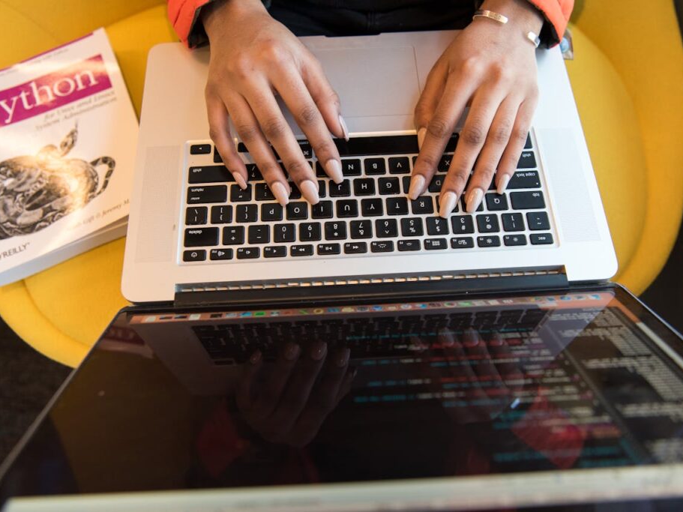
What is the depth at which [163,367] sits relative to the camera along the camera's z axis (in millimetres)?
436

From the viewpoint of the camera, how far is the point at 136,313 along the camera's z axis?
19.5 inches

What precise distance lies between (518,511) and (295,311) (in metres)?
0.25

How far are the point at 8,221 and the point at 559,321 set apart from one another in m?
0.61

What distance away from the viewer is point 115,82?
66 centimetres

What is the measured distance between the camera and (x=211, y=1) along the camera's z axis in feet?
1.91

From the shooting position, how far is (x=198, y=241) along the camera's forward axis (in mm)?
509

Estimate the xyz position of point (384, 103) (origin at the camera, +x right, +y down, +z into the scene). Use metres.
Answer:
(0.05, -0.18, 0.58)

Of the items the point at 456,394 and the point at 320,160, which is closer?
the point at 456,394

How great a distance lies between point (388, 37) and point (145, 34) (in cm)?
36

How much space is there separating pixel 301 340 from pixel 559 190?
31 centimetres

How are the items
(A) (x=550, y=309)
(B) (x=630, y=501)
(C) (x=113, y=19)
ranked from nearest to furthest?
1. (B) (x=630, y=501)
2. (A) (x=550, y=309)
3. (C) (x=113, y=19)

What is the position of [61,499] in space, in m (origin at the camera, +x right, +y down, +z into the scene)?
(-0.20, 0.17, 0.35)

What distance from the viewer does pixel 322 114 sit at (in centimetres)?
54

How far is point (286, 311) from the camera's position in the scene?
485 mm

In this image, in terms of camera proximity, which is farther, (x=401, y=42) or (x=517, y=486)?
(x=401, y=42)

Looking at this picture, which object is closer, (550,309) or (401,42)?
(550,309)

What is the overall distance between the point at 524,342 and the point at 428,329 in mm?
85

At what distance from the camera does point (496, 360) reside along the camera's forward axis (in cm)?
43

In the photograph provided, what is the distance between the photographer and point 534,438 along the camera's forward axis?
1.23 feet

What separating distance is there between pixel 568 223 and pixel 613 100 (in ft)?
0.84

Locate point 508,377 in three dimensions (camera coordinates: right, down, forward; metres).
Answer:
(0.14, 0.10, 0.41)

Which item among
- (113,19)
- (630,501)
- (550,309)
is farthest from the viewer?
(113,19)
